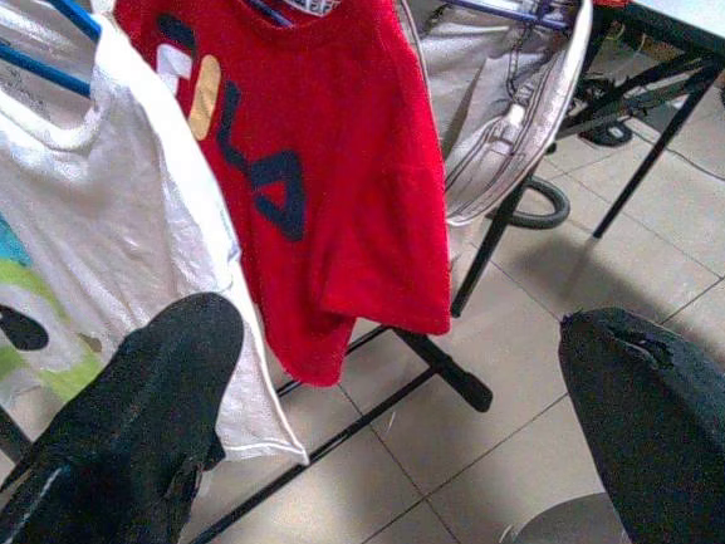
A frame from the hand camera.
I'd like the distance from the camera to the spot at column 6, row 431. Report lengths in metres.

0.480 m.

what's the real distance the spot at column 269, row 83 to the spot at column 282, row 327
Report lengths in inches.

9.3 in.

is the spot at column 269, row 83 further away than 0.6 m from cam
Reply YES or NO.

NO.

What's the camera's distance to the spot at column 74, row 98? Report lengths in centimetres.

26.3 cm.

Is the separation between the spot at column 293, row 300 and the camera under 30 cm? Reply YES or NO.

NO.

